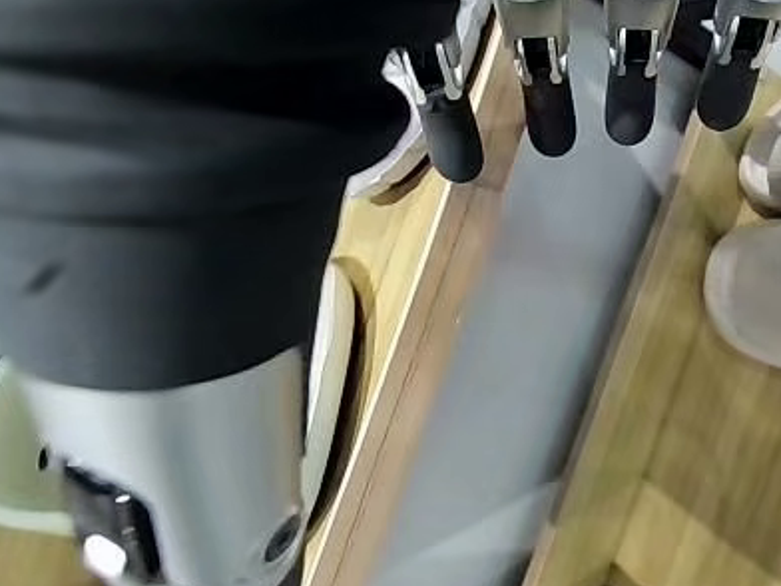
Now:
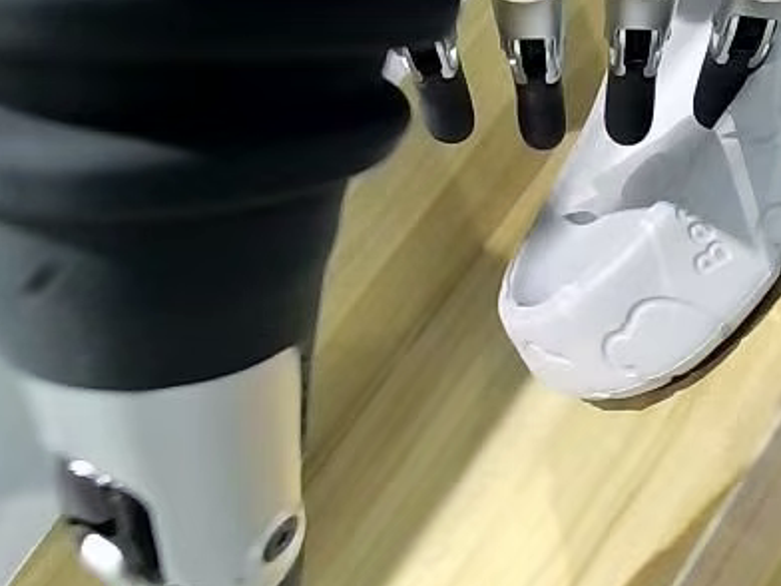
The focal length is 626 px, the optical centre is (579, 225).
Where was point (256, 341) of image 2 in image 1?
on the gripper
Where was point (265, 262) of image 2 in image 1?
on the gripper
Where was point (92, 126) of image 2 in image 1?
on the gripper
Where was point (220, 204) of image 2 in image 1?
on the gripper
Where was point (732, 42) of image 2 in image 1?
on the gripper
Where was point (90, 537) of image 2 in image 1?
on the gripper
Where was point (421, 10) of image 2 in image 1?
on the gripper
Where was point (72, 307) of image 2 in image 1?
on the gripper
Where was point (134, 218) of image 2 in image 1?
on the gripper
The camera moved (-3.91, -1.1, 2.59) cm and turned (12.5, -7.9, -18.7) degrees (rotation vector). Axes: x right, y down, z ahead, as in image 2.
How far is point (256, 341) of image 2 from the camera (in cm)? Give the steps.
Match in image 1: it moves with the camera, so can't triangulate
Depth ≈ 6.1 cm
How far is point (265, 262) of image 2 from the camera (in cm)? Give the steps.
Match in image 1: it moves with the camera, so can't triangulate
Depth ≈ 5.8 cm
